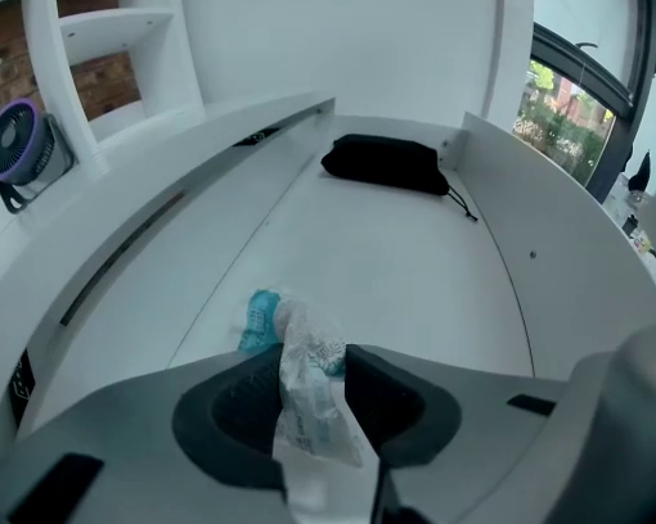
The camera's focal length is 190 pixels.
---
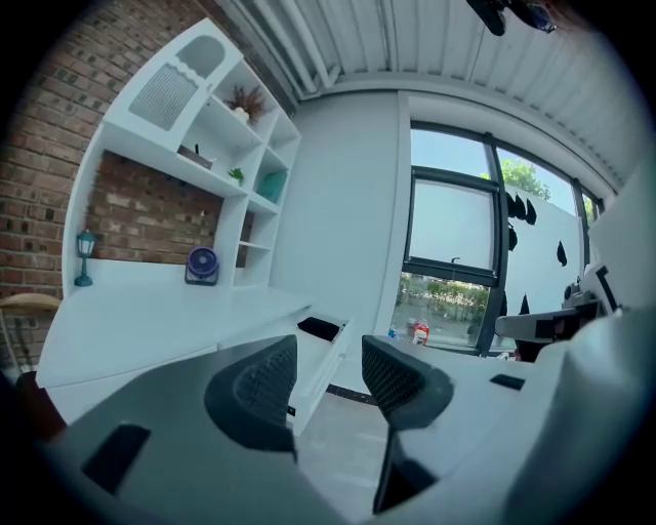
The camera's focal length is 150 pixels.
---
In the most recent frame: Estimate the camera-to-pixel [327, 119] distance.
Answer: about 1121 millimetres
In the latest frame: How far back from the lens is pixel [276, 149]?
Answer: about 1025 millimetres
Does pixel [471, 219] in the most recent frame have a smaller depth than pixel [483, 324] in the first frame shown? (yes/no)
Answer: no
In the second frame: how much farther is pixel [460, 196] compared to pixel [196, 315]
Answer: about 739 millimetres
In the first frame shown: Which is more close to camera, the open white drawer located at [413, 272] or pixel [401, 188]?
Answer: the open white drawer located at [413, 272]
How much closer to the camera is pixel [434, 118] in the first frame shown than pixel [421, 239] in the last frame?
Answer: 780 millimetres
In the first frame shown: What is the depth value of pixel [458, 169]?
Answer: about 320 millimetres
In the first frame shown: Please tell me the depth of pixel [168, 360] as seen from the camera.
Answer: about 109 millimetres
